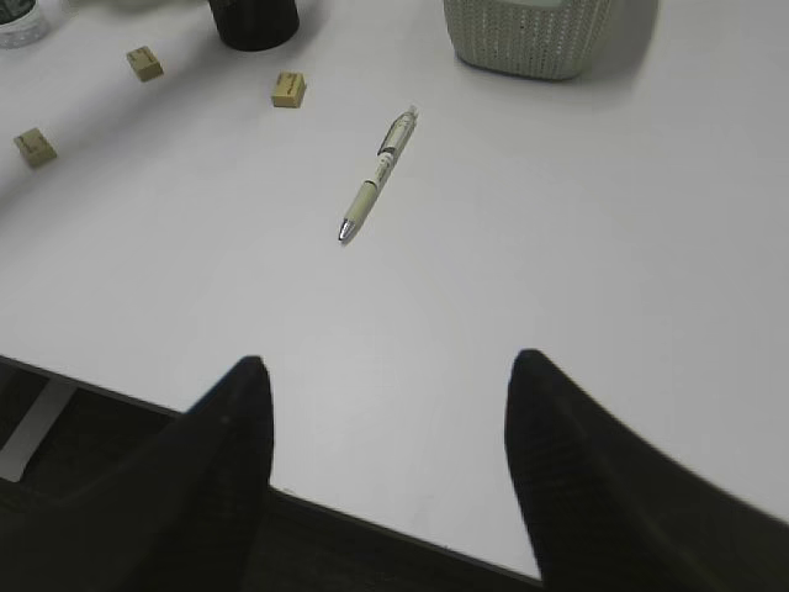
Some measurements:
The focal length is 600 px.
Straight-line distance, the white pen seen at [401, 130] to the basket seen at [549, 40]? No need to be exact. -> 5 inches
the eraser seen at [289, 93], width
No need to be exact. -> 1 inch
